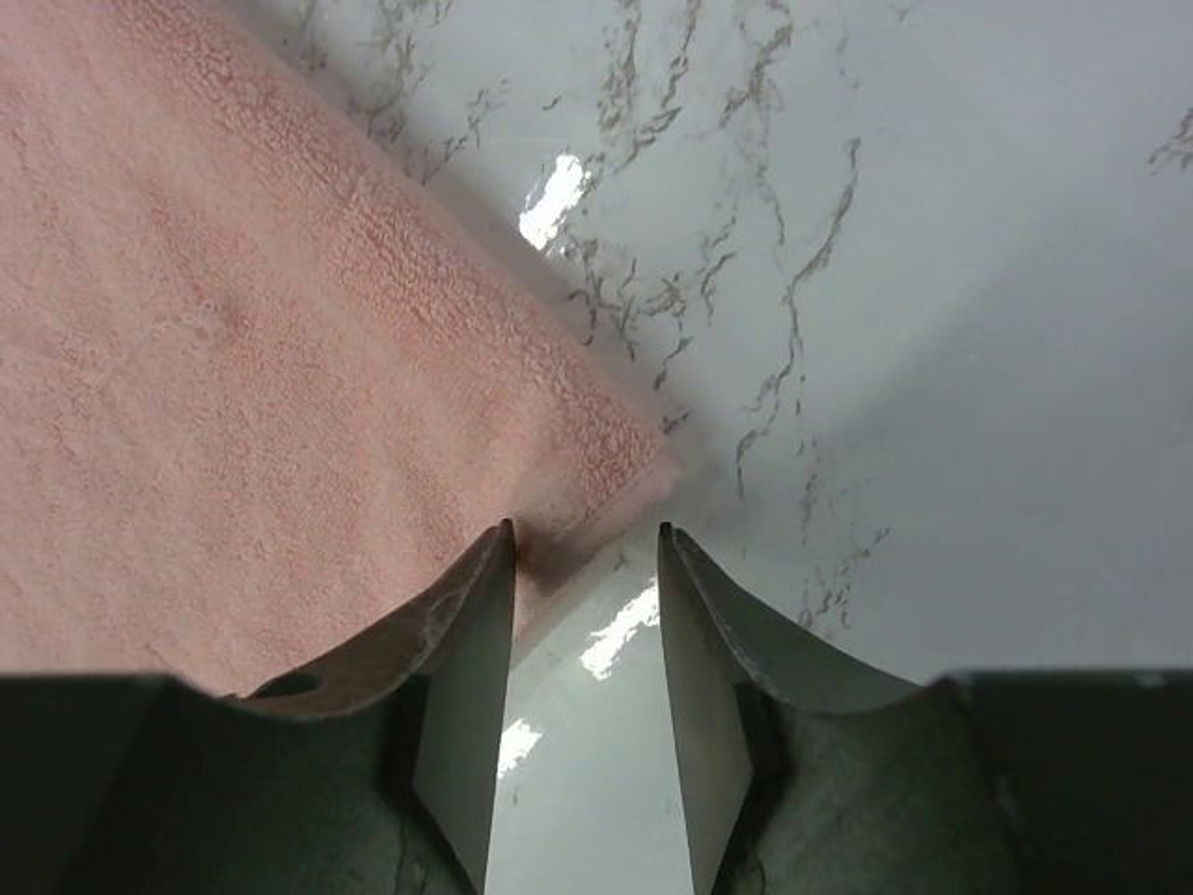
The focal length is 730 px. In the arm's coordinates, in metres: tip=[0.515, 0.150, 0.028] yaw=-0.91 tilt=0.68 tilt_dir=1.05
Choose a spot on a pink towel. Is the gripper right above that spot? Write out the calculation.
Pink towel: pixel (280, 390)
Where the gripper would land: (592, 540)
Error right in the image ~ -0.075 m
Error up in the image ~ 0.029 m
Image right, in the arm's axes = (cos(yaw), sin(yaw)) = (cos(-0.91), sin(-0.91)) = (0.614, -0.790)
Image up, in the arm's axes = (-sin(yaw), cos(yaw)) = (0.790, 0.614)
Move = error right * image right + error up * image up = -0.075 * (0.614, -0.790) + 0.029 * (0.790, 0.614) = (-0.023, 0.077) m
New position = tip + move = (0.515, 0.150) + (-0.023, 0.077) = (0.492, 0.227) m
Distance to move = sqrt((-0.023)**2 + 0.077**2) = 0.080 m
Lined up (within 0.02 m)? 0.080 >= 0.02, so no
